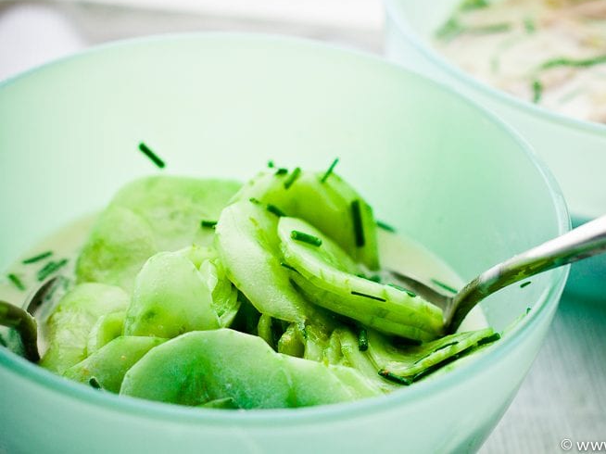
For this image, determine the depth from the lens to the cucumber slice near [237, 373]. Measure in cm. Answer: About 22.7 centimeters.
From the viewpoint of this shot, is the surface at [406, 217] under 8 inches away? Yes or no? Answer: No.
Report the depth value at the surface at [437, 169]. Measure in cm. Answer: About 29.5 centimeters.
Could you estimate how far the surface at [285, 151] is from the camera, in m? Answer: About 0.312 meters.
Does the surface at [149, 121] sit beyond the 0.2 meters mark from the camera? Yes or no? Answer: Yes.
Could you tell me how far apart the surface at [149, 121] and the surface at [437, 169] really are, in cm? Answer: About 7.3 centimeters.
